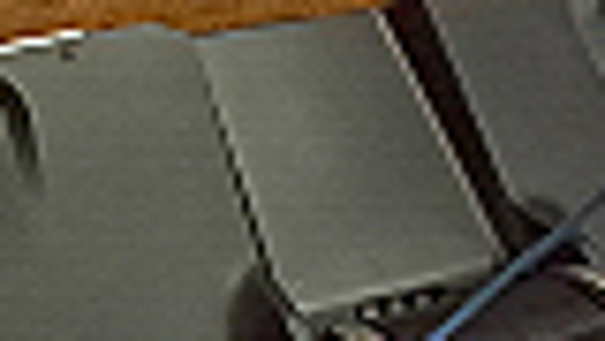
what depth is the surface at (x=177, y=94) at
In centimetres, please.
47.5

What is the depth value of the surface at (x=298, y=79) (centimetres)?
55.0

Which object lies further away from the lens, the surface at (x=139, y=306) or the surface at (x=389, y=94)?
surface at (x=389, y=94)

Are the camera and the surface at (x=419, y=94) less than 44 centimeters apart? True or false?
False

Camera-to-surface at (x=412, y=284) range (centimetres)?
50.3

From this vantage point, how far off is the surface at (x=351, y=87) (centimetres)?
56.2

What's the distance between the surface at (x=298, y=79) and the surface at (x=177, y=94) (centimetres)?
11.4

